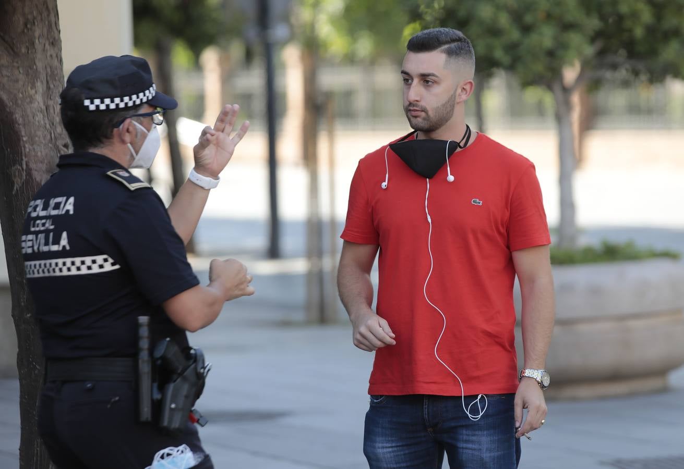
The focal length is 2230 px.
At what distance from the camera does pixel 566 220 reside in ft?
57.2

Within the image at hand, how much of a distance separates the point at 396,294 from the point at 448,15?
1009 centimetres

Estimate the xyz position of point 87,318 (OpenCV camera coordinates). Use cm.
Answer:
(-63, 21, 550)

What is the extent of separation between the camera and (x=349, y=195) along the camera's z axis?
7.11m

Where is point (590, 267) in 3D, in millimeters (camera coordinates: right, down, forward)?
(1669, 219, 15016)

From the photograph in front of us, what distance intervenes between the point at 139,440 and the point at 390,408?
4.13ft

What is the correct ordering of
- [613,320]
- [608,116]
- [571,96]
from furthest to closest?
[608,116] → [571,96] → [613,320]

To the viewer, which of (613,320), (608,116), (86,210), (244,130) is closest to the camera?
(86,210)

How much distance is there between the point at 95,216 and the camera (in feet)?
17.9

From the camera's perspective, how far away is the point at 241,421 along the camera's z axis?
14469 millimetres

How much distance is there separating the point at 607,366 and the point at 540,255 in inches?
334

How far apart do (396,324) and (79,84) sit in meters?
1.45

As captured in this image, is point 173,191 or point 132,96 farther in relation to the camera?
point 173,191

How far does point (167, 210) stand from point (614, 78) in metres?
13.7

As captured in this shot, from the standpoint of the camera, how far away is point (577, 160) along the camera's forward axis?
75250 mm

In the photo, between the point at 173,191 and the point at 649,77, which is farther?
the point at 173,191

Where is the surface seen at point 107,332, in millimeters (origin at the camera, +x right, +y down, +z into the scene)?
(-578, 241, 5504)

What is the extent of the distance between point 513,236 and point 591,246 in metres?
9.92

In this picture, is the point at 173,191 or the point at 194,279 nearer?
the point at 194,279

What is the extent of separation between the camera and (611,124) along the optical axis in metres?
75.8

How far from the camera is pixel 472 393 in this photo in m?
6.47

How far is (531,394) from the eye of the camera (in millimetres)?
6406

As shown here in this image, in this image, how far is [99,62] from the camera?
577 cm
